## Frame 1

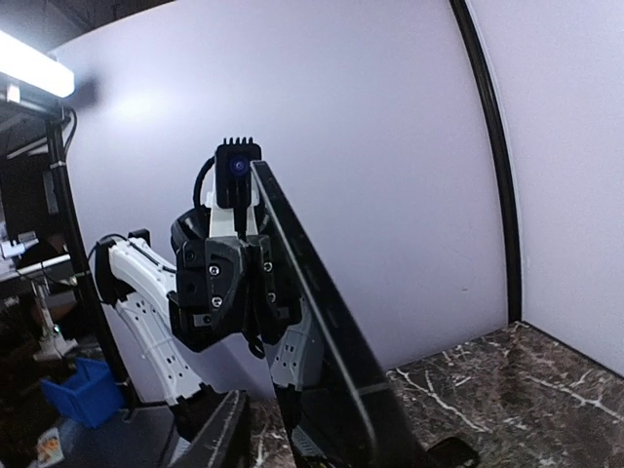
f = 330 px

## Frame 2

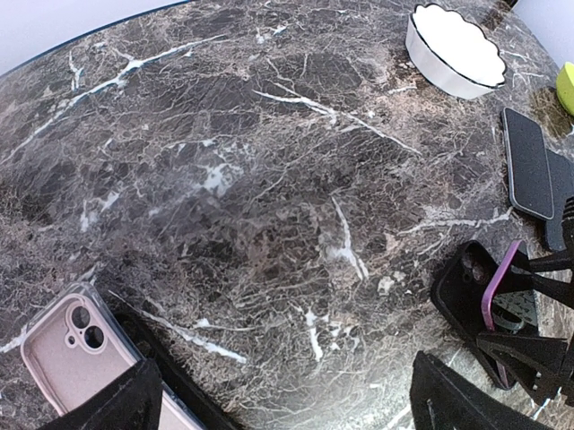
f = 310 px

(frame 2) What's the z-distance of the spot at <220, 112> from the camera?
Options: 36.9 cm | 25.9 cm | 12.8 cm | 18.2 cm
25.9 cm
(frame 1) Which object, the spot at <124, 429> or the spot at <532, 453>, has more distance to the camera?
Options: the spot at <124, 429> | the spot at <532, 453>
the spot at <124, 429>
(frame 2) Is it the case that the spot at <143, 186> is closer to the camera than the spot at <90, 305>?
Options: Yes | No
No
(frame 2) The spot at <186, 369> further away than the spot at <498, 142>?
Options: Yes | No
No
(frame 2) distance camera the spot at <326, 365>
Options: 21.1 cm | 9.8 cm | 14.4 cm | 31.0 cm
21.1 cm
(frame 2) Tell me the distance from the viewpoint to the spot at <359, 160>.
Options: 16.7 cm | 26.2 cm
26.2 cm
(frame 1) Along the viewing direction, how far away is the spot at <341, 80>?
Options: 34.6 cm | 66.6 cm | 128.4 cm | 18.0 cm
66.6 cm
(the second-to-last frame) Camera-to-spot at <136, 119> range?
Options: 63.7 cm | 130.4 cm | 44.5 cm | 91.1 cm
63.7 cm
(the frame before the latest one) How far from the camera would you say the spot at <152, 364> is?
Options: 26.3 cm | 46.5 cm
46.5 cm
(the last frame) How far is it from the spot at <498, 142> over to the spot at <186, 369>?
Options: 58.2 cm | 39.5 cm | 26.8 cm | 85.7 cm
39.5 cm
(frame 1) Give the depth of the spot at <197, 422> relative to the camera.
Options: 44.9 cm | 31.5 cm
44.9 cm
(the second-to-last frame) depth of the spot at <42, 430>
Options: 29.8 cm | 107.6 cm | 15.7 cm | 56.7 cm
56.7 cm
